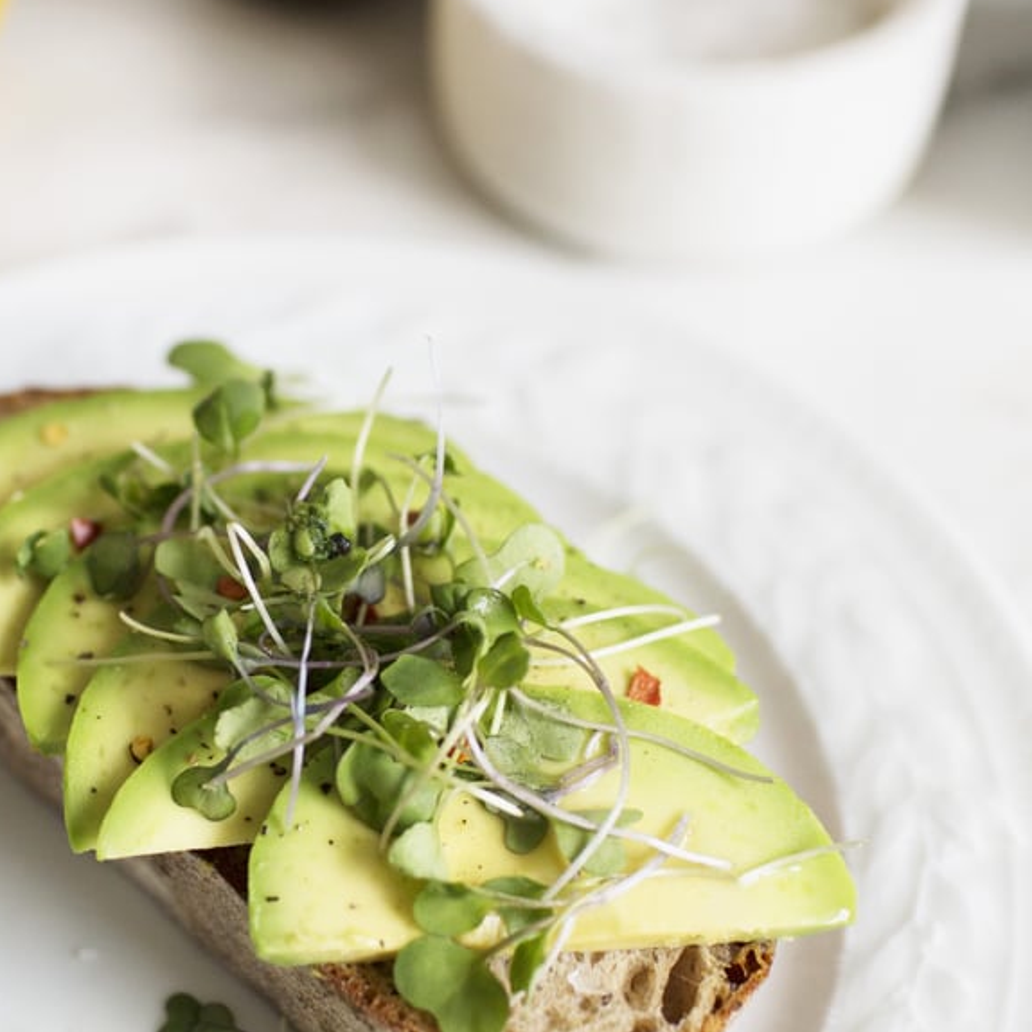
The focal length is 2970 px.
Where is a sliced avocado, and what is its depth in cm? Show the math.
Pixel: (601, 925)
Endpoints: (252, 890), (827, 835)
Span in the image = sqrt((827 - 252)^2 + (890 - 835)^2) = 578 px
Real span ≈ 7.2 cm
Distance from the camera = focal length * real span / span in the image = 2970 * 7.2 / 578 = 37.0 cm
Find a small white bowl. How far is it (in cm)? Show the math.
Pixel: (691, 17)
Endpoints: (430, 20), (964, 13)
Span in the image = sqrt((964 - 430)^2 + (20 - 13)^2) = 534 px
Real span ≈ 9.3 cm
Distance from the camera = focal length * real span / span in the image = 2970 * 9.3 / 534 = 51.7 cm
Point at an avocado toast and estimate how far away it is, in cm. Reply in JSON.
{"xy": [353, 730], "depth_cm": 37.7}
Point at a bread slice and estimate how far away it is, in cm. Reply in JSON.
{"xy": [356, 1004], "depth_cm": 37.9}
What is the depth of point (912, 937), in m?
0.399
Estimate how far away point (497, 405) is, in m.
0.472
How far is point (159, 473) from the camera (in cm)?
41.4
